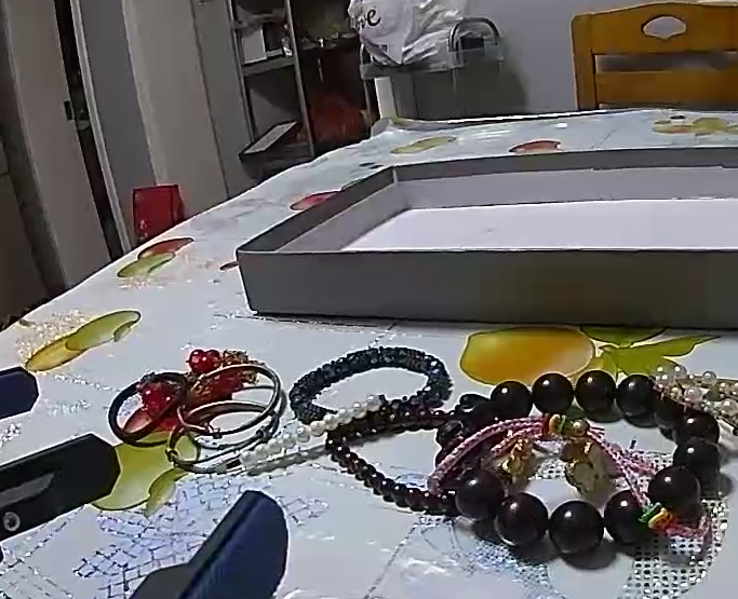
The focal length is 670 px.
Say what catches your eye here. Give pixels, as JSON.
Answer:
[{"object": "large dark bead bracelet", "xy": [586, 459]}]

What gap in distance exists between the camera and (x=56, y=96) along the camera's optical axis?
125.93 inches

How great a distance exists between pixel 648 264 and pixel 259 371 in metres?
0.175

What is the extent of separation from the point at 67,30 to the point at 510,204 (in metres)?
3.451

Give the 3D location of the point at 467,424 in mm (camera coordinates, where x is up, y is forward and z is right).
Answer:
(-39, 206, 30)

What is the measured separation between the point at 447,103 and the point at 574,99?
35.0cm

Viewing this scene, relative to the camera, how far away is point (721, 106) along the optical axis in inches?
46.03

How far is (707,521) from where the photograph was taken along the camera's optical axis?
0.156m

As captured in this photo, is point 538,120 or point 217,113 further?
point 217,113

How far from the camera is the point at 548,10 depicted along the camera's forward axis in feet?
4.707

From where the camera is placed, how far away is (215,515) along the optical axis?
0.215m

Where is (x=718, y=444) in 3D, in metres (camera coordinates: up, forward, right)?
(-0.046, 0.184, 0.107)

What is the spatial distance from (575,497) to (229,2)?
2911 millimetres

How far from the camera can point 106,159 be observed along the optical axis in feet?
8.973

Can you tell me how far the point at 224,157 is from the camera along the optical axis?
2796 millimetres

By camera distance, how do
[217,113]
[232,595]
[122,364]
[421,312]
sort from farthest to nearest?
1. [217,113]
2. [122,364]
3. [421,312]
4. [232,595]

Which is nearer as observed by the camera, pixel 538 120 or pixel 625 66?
pixel 538 120

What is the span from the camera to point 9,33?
289.4cm
